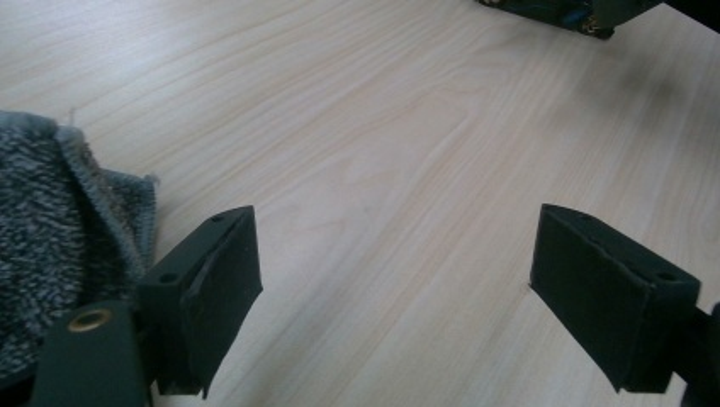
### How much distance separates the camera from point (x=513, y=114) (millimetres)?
242 millimetres

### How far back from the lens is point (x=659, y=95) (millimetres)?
290 millimetres

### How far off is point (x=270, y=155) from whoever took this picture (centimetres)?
18.7 centimetres

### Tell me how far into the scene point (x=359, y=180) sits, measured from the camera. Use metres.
0.191 metres

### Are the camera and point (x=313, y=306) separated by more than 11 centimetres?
Yes

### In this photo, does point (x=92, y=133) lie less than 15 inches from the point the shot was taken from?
Yes

